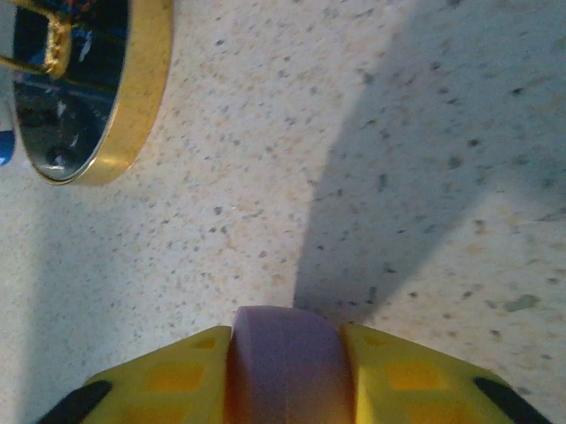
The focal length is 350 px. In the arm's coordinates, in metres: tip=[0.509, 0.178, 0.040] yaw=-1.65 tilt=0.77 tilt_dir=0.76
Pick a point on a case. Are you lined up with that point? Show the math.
Case: pixel (285, 362)
Going straight down, the gripper lands at: (336, 321)
Error right in the picture ≈ 0.008 m (measured parallel to the ground, though from here the point appears left of the landing spot)
Error up in the picture ≈ 0.002 m
Picture right, in the arm's axes = (cos(yaw), sin(yaw)) = (cos(-1.65), sin(-1.65)) = (-0.079, -0.997)
Picture up, in the arm's axes = (-sin(yaw), cos(yaw)) = (0.997, -0.079)
Move = error right * picture right + error up * picture up = 0.008 * (-0.079, -0.997) + 0.002 * (0.997, -0.079) = (0.001, -0.008) m
New position = tip + move = (0.509, 0.178) + (0.001, -0.008) = (0.510, 0.170) m
Length of the move = sqrt(0.001^2 + (-0.008)^2) = 0.008 m
Lined up (within 0.02 m)? 0.008 < 0.02, so yes
